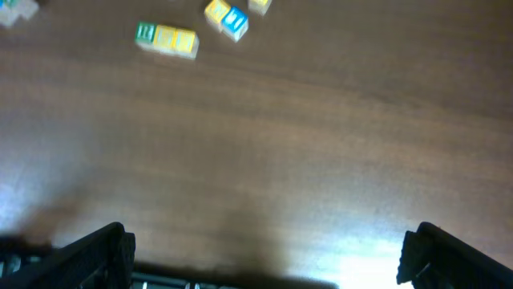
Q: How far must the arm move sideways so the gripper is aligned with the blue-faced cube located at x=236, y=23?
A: 0.031 metres left
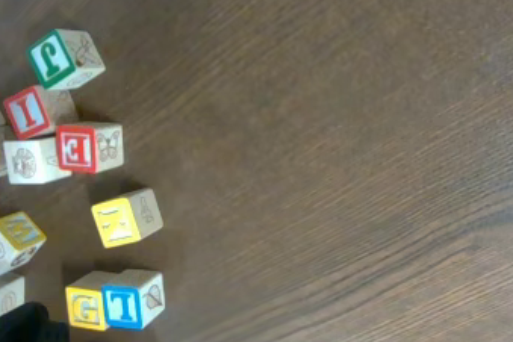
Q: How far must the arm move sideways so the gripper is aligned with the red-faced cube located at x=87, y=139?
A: 0.139 metres left
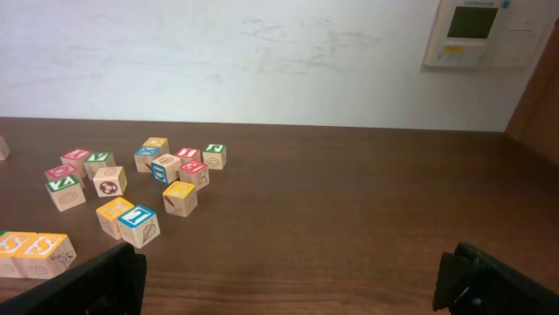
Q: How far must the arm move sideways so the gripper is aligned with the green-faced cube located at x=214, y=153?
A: 0.100 metres left
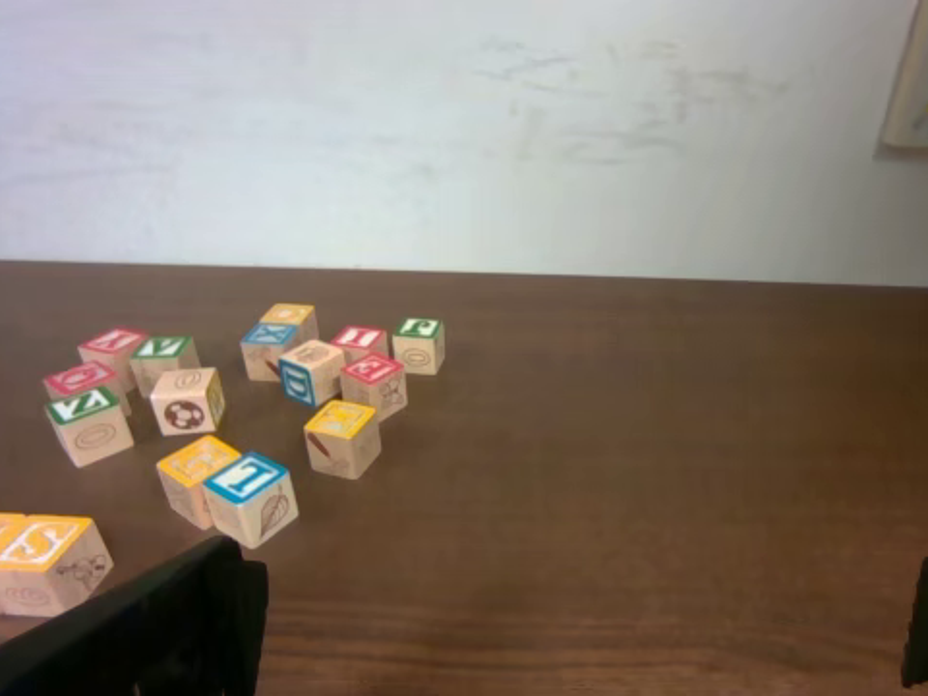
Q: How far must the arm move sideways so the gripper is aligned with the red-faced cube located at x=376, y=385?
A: 0.115 metres left
